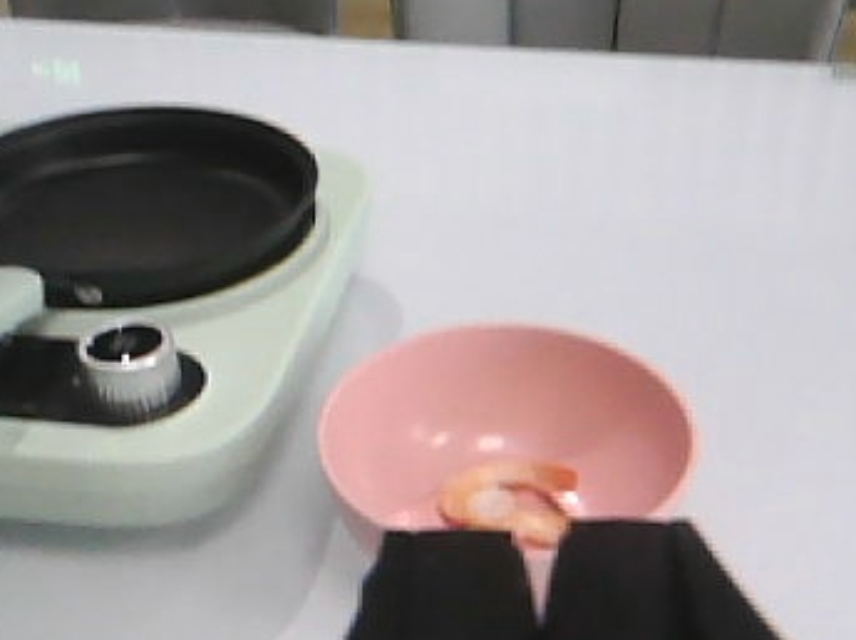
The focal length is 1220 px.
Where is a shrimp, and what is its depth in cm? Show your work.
Location: (514, 497)
Endpoints: (442, 488), (576, 510)
Size in the image = sqrt((576 - 442)**2 + (510 - 488)**2) = 136 px
Actual size ~ 5.0 cm
Depth = focal length * actual size / size in the image = 1220 * 5.0 / 136 = 44.9 cm
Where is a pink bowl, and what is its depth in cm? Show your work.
Location: (450, 400)
Endpoints: (322, 434), (689, 414)
Size in the image = sqrt((689 - 322)**2 + (434 - 414)**2) = 368 px
Actual size ~ 12.9 cm
Depth = focal length * actual size / size in the image = 1220 * 12.9 / 368 = 42.8 cm
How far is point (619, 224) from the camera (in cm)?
68.1
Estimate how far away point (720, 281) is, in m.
0.630
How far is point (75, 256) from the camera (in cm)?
51.3
